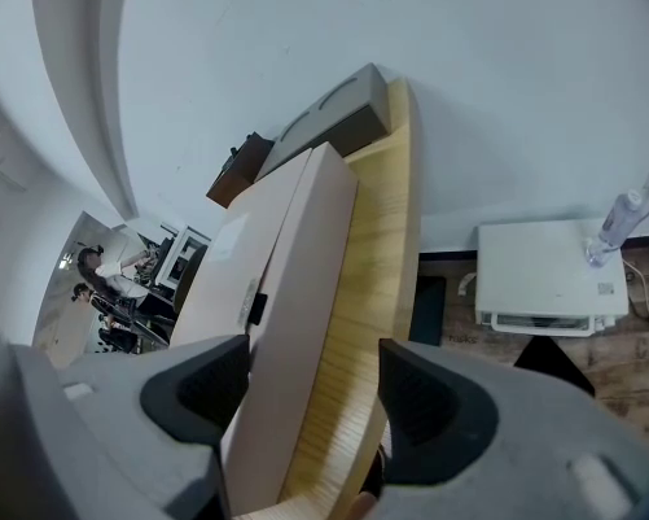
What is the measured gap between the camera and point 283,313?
0.412 ft

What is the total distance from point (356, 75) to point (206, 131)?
0.490 metres

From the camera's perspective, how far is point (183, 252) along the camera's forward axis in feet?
5.389

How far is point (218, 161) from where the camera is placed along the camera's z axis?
607 millimetres

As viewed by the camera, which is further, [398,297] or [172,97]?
[172,97]

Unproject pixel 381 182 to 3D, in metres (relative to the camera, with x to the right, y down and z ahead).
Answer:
(0.057, -0.077, 0.183)

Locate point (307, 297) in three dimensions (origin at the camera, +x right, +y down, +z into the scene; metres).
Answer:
(-0.012, 0.027, 0.142)

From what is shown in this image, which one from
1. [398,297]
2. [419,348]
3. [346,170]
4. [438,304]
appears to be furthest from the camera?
[438,304]

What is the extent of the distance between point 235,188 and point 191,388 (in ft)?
1.511

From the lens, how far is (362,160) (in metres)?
0.217

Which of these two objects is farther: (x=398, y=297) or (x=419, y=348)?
(x=398, y=297)

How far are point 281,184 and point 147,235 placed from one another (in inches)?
128.97

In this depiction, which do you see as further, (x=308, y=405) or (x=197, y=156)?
(x=197, y=156)

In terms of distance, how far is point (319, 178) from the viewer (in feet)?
0.522

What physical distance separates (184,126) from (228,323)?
0.702 meters

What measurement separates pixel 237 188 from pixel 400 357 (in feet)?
1.525

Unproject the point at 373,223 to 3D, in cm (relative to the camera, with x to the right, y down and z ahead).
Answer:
(4.4, -3.2, 16.9)

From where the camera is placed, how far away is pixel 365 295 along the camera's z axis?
0.480ft

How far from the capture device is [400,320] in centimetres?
13.2

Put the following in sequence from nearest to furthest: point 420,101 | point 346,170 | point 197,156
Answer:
1. point 346,170
2. point 420,101
3. point 197,156

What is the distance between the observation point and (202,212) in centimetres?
112.4

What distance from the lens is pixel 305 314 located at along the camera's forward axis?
5.47 inches
